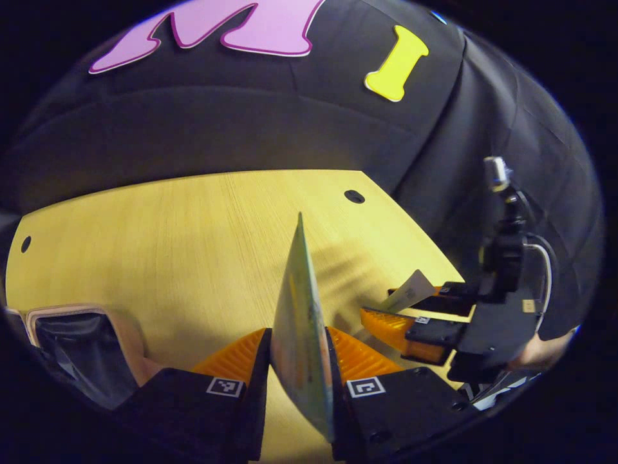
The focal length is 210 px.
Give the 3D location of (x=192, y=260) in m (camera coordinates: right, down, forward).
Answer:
(-0.169, 0.046, 0.262)

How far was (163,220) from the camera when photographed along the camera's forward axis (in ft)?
0.925

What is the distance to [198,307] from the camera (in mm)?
222

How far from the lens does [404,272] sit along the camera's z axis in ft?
1.298

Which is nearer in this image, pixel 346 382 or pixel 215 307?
pixel 346 382

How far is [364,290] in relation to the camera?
32.6 cm

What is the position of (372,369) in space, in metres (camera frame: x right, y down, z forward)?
(0.033, 0.078, 0.078)

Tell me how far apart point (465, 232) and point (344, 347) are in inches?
27.50

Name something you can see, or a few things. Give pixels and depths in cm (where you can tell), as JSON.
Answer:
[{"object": "flat pale tube", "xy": [297, 290]}, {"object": "pink suitcase", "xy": [78, 332]}, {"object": "black cloth wall", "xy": [207, 129], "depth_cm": 28.0}, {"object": "wooden table", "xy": [175, 245], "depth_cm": 26.6}]

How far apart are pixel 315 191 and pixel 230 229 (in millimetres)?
237

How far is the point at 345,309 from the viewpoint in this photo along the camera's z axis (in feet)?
0.952

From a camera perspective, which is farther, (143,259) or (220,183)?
(220,183)

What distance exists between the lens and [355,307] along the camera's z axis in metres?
0.298

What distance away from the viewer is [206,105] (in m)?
0.238

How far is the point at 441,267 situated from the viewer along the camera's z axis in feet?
1.547

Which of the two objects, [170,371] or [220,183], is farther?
[220,183]

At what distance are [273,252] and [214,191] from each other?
0.188m
